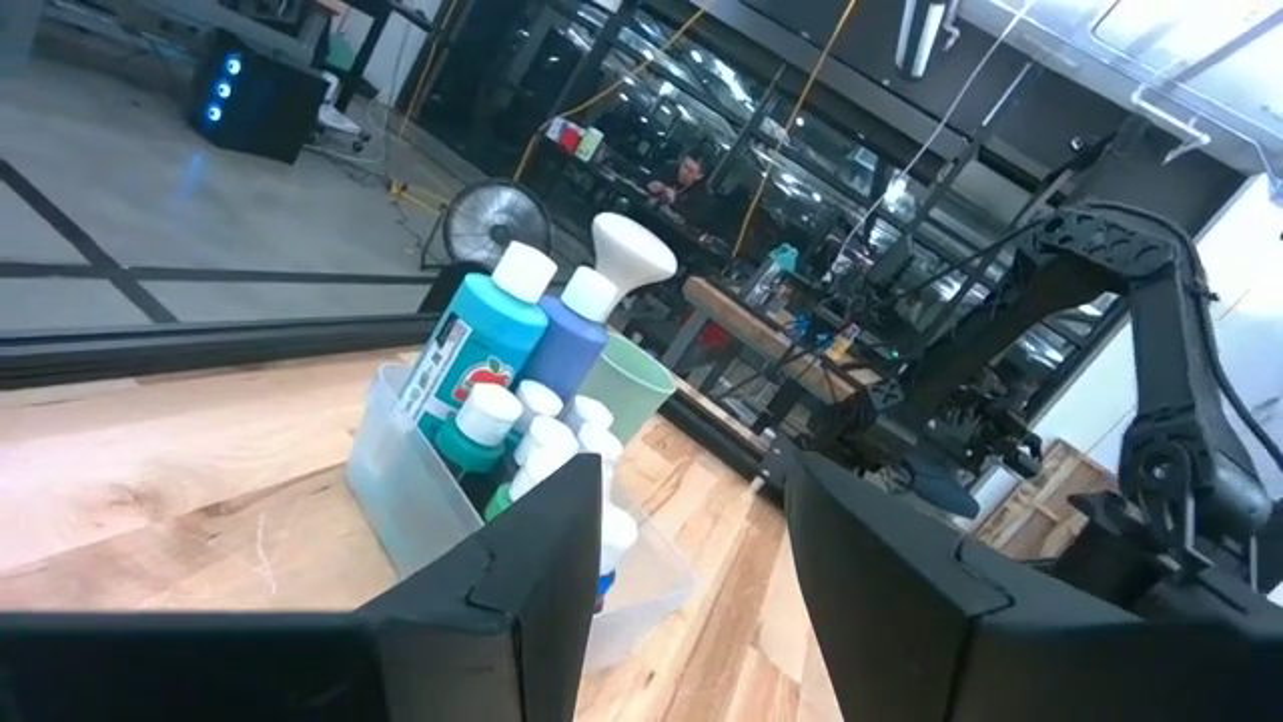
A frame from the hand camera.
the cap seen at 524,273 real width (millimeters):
27
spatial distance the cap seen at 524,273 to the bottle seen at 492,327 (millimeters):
32
